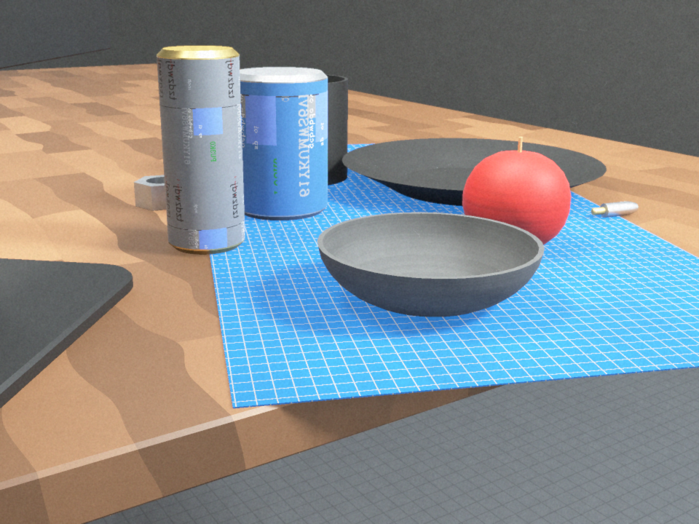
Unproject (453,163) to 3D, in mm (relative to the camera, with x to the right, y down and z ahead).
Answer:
(103, -97, 833)

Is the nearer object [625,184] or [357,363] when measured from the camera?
[357,363]

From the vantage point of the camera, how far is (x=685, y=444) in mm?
1875

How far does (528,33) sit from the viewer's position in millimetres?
3496

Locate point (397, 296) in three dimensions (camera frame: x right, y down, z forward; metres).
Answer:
(0.025, 0.018, 0.435)

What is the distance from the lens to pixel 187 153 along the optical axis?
21.50 inches

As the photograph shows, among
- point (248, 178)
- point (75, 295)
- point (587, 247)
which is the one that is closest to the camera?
point (75, 295)

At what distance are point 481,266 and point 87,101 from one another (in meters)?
0.940

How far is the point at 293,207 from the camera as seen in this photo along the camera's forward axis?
64.8 centimetres

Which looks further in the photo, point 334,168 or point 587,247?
point 334,168

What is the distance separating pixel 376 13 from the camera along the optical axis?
383.5cm

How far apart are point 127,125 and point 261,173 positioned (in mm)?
501

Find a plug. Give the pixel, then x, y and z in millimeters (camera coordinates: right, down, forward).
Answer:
(615,209), at (209, -42, 665)

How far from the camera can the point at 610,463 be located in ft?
5.900

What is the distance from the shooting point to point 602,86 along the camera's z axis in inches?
133.65

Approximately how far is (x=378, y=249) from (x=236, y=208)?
0.349 ft

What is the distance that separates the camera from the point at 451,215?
539 mm

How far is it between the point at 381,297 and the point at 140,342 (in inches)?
4.96
